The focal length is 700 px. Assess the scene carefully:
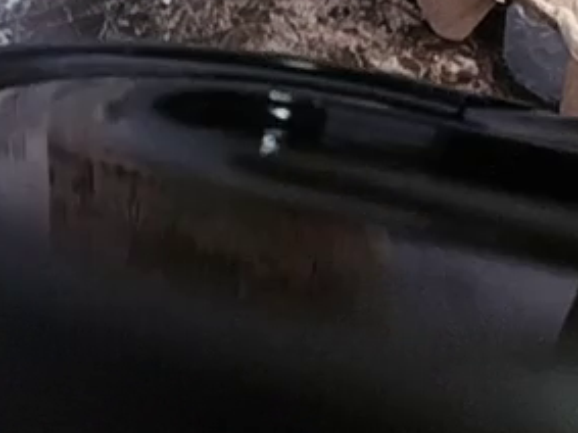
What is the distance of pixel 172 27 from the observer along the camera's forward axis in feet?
0.800

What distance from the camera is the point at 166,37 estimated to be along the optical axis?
24.0 cm

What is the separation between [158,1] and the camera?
253 millimetres

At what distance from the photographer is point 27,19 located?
232 millimetres

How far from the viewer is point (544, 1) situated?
0.229 m

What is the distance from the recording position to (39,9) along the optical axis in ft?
0.777

